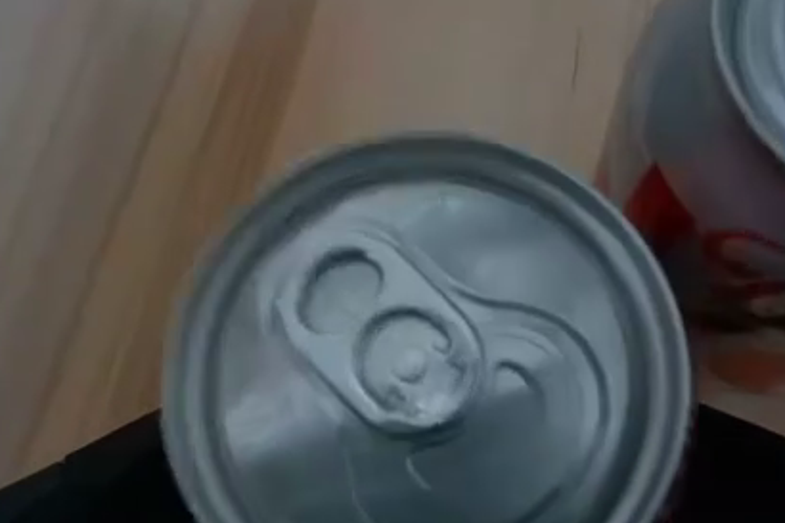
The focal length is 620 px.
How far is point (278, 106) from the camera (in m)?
0.224
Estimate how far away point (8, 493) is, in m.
0.067
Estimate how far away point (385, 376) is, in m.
0.066
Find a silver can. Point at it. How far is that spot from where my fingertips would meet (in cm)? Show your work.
Where the fingertips would meet: pixel (438, 419), depth ~ 11.0 cm
Silver can: pixel (429, 378), depth ~ 6.5 cm
Ahead = object depth - fingertip depth = 6.5 - 11.0 = -4.5 cm
Right of the fingertips ~ -0.5 cm
Down from the fingertips ~ -1.2 cm
Straight-line distance = sqrt(ahead**2 + right**2 + down**2) = sqrt((-4.5)**2 + (-0.5)**2 + (-1.2)**2) = 4.7 cm
